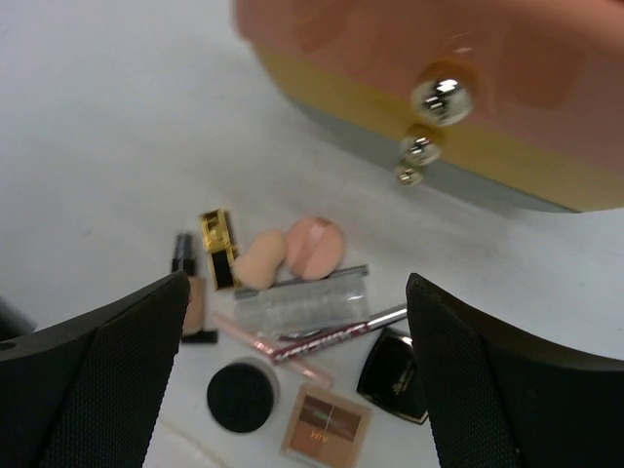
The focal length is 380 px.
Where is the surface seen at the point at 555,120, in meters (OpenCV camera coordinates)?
(0.092, -0.045, 0.143)

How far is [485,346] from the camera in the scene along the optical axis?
84 millimetres

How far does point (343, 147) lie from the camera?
0.36 metres

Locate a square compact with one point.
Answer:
(392, 372)

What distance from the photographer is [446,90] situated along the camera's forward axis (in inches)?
5.33

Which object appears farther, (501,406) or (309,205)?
(309,205)

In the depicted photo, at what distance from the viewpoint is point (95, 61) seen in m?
0.41

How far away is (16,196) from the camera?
42.5 cm

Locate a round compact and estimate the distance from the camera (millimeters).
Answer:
(241,397), 342 millimeters

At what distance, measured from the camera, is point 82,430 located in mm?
81

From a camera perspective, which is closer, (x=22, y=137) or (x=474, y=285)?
(x=474, y=285)

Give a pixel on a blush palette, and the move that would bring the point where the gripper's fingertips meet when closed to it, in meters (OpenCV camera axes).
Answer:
[327, 425], offset (0.020, 0.153, 0.196)

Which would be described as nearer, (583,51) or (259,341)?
(583,51)

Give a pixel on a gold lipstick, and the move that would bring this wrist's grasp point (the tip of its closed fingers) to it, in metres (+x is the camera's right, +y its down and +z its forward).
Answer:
(218, 244), offset (-0.081, -0.012, 0.207)

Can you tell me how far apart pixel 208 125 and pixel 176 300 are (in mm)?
288

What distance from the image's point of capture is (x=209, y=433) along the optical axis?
37.2 cm

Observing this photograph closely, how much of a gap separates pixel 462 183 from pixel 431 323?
24.8 centimetres

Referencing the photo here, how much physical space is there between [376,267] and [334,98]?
169 millimetres

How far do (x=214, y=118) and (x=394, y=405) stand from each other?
31.8cm

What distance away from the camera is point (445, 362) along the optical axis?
0.11 meters

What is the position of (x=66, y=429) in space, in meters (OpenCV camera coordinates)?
(-0.050, 0.038, 0.076)
